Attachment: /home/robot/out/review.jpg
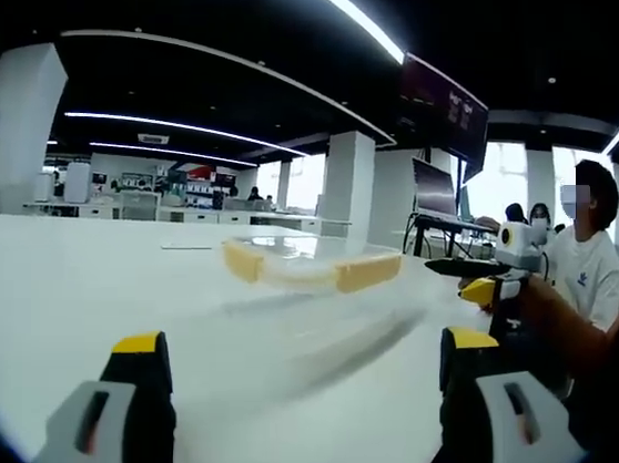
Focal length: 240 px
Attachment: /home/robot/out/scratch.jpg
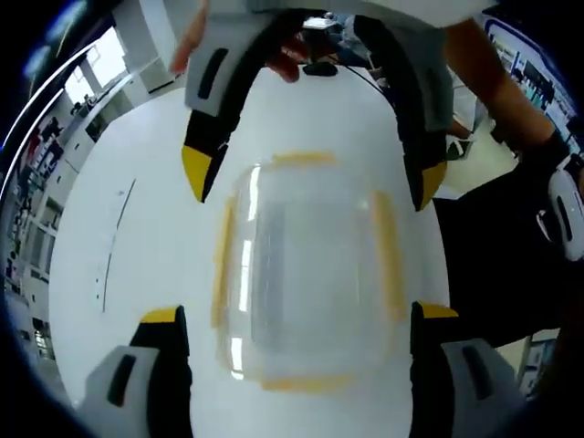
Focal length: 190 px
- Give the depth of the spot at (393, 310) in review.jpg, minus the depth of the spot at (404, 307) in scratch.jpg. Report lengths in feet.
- 0.3 ft.
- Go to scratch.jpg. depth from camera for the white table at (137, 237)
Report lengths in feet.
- Roughly 0.8 ft.
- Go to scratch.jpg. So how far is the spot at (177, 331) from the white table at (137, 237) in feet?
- Roughly 0.9 ft.
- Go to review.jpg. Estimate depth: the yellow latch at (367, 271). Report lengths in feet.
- Roughly 0.7 ft.
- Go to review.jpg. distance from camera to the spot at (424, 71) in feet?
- Roughly 2.3 ft.
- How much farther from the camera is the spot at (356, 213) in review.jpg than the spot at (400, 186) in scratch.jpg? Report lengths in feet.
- 13.6 ft.
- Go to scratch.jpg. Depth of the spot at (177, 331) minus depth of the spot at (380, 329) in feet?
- Roughly -0.4 ft.
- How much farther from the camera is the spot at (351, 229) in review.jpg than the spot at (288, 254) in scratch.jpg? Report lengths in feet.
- 13.5 ft.
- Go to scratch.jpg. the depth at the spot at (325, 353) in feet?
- Roughly 0.6 ft.
